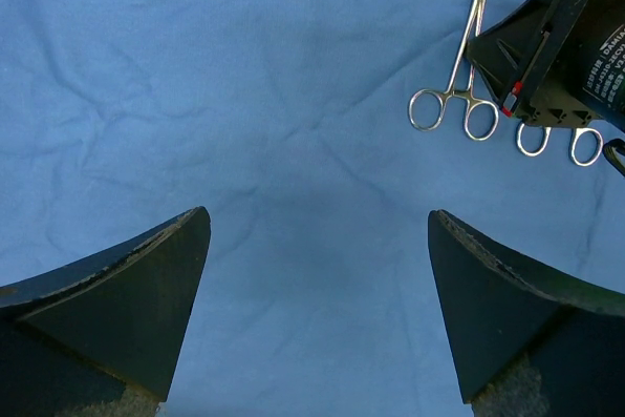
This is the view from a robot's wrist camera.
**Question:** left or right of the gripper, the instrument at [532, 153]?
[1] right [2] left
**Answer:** 1

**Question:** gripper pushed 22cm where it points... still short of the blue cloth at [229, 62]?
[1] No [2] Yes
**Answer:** 1

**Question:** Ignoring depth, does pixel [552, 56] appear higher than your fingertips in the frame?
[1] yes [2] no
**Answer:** 1

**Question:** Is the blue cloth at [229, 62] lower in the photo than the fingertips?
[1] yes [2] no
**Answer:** 2

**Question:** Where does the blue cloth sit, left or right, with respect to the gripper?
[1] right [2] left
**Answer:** 2

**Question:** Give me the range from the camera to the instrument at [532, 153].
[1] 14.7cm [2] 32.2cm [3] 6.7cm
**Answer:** 2

